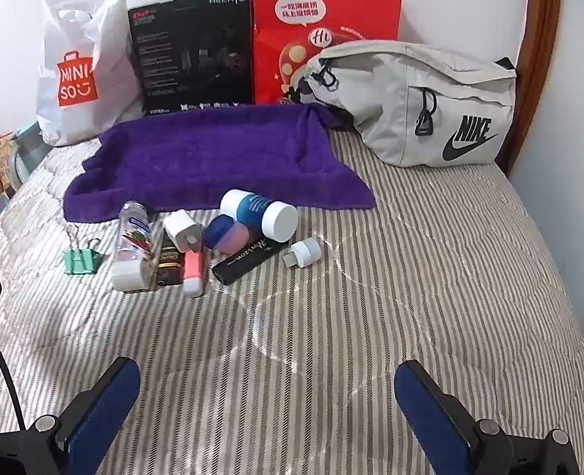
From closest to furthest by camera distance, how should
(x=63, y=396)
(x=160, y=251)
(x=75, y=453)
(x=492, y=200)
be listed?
1. (x=75, y=453)
2. (x=63, y=396)
3. (x=160, y=251)
4. (x=492, y=200)

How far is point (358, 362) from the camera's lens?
0.215 m

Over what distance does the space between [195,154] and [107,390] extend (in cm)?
37.3

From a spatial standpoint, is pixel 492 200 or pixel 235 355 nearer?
pixel 235 355

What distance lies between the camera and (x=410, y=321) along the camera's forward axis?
24.2 cm

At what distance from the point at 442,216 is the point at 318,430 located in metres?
0.286

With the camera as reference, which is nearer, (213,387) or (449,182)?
(213,387)

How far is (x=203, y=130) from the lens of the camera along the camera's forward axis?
1.458 ft

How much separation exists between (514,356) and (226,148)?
0.437 meters

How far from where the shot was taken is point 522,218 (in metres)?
0.366

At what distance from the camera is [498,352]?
0.722 ft

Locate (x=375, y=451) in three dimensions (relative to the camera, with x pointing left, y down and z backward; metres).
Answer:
(-0.064, 0.149, -0.167)

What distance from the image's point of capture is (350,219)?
322mm

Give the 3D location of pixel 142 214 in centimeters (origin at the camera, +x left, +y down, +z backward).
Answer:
(15.7, -2.8, -28.9)

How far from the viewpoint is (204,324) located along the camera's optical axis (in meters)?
0.233

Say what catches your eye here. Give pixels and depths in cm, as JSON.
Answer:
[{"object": "bed", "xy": [358, 332], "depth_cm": 23.3}]

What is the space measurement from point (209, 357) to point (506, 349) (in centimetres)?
27.8

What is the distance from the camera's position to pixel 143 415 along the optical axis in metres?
0.174
